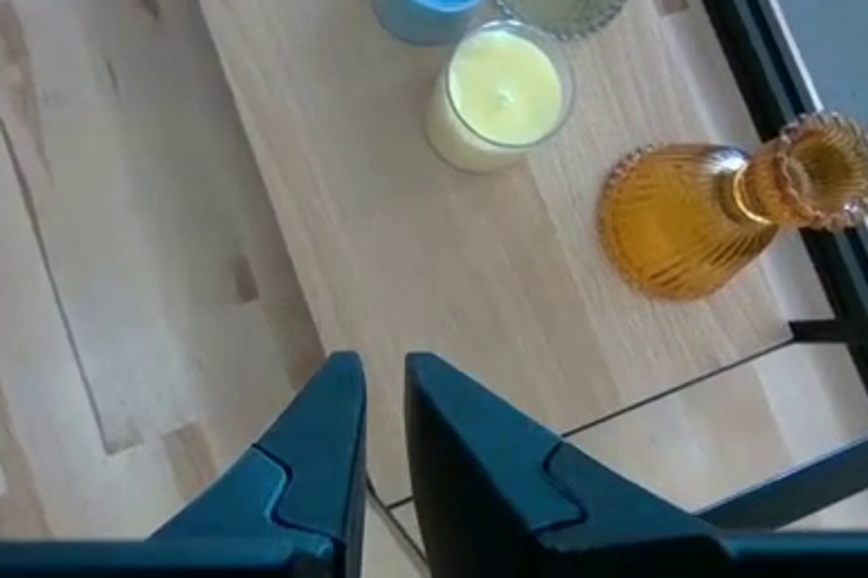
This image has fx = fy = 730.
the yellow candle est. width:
4.9 centimeters
